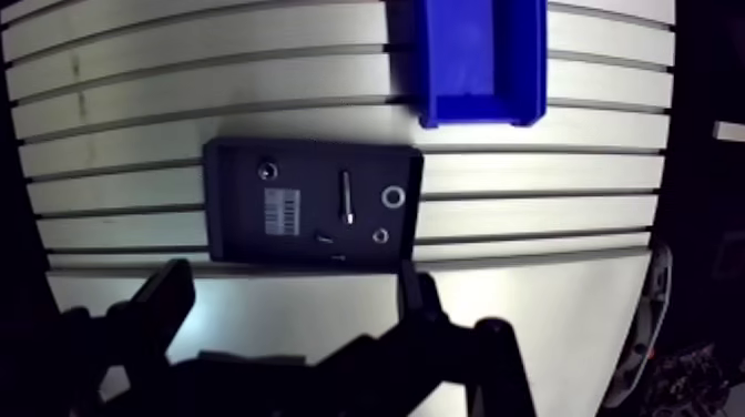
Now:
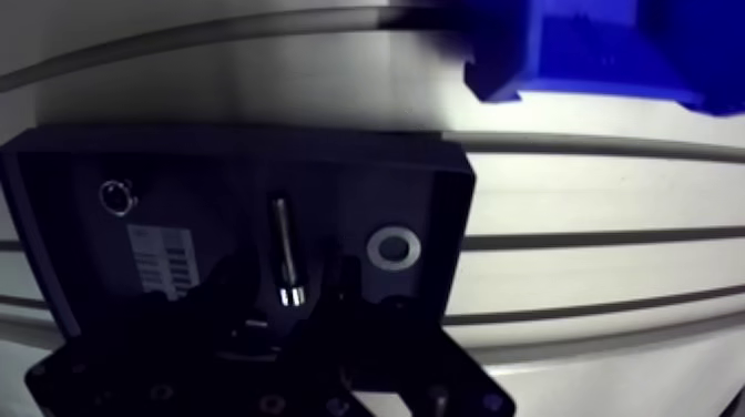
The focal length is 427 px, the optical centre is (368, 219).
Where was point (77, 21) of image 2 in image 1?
[250, 90]
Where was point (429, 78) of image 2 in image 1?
[406, 123]
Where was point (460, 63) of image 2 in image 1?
[417, 116]
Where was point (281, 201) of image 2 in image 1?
[345, 173]
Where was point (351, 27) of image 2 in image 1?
[374, 103]
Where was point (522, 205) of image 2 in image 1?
[449, 177]
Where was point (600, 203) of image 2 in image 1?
[488, 175]
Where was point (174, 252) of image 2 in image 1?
[288, 202]
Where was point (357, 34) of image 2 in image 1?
[377, 106]
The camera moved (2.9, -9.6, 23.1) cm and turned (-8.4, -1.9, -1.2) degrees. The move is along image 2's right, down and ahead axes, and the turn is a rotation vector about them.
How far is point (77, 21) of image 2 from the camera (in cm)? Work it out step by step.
Same point in image 1: (250, 90)
Lens distortion: too large to triangulate
Depth by eye: about 13.8 cm
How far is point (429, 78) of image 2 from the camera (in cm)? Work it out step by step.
Same point in image 1: (406, 123)
Lens distortion: too large to triangulate
Depth by eye: about 15.5 cm
